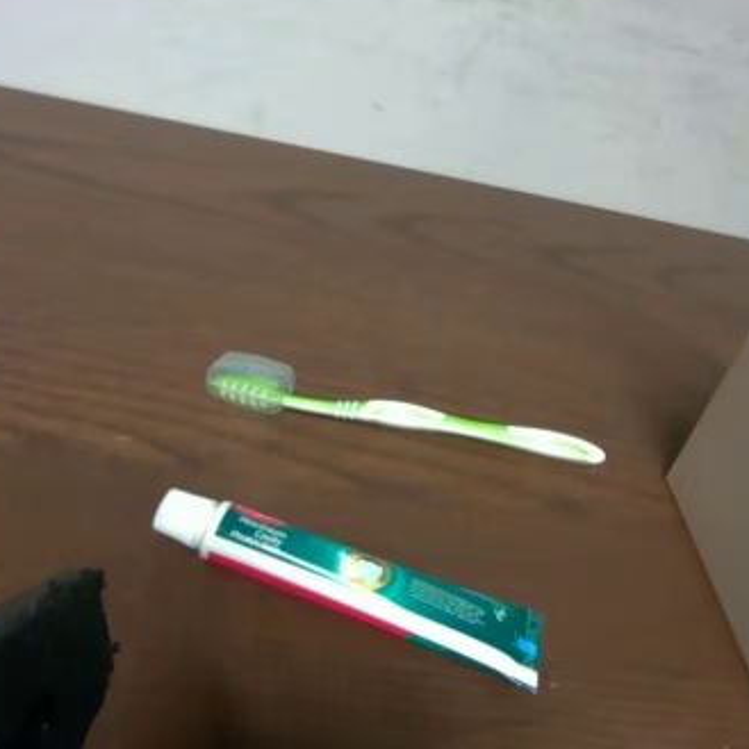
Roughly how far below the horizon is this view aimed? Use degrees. 38 degrees.
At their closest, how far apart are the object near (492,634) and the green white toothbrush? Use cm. 6.9 cm.
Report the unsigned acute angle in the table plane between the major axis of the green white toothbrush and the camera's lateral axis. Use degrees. 8 degrees.
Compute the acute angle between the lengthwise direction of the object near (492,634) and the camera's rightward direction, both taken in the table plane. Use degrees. 18 degrees.
